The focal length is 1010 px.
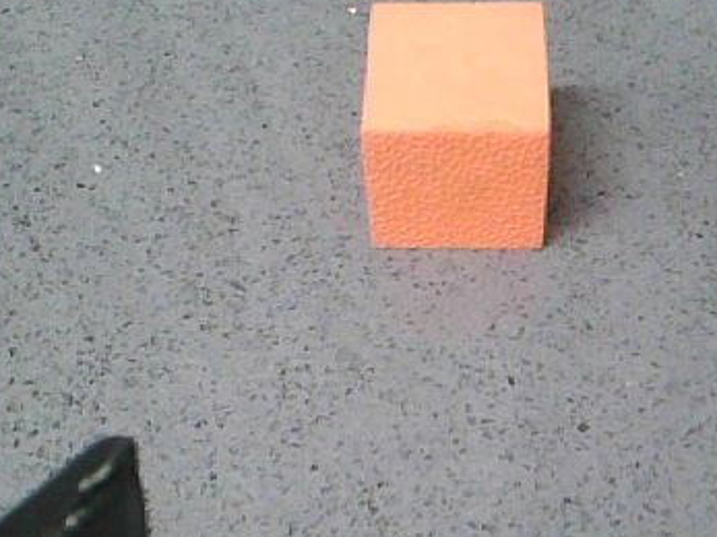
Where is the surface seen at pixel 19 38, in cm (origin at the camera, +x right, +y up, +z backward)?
(-14.3, 9.8, -44.2)

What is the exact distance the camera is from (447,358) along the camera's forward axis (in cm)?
33.0

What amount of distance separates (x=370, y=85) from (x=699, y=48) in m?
0.163

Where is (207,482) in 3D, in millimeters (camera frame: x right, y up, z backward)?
(-45, -64, -313)

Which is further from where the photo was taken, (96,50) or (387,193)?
(96,50)

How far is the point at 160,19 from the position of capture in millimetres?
442

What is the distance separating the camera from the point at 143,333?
0.347m

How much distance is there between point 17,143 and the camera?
0.404 meters

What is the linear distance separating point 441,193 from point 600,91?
0.342 feet

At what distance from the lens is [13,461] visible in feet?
1.061

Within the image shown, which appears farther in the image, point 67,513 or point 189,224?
point 189,224

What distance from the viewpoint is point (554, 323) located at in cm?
33.4

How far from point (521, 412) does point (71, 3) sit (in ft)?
0.902

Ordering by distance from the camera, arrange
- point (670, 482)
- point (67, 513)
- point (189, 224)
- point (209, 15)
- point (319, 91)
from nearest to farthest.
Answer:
point (67, 513)
point (670, 482)
point (189, 224)
point (319, 91)
point (209, 15)

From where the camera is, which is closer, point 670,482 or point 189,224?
point 670,482

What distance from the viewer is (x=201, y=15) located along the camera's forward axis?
0.442 m

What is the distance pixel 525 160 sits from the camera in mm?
315

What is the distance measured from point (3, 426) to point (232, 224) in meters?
0.100

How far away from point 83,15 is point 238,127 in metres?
0.101

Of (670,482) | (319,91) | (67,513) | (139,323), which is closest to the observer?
(67,513)

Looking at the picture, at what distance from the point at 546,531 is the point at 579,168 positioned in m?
0.141

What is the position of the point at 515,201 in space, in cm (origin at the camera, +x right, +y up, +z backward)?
(5.2, 2.2, -33.2)

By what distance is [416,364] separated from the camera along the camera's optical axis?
1.083 ft
